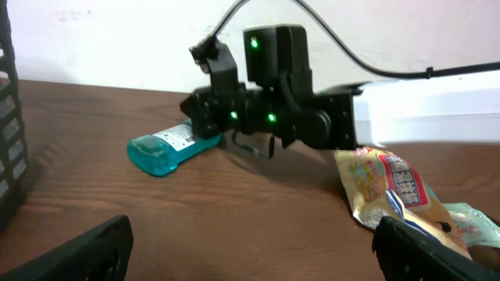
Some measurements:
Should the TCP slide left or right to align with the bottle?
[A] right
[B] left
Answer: [B] left
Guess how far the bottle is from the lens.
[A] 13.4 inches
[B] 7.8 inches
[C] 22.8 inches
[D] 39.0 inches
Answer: [A] 13.4 inches
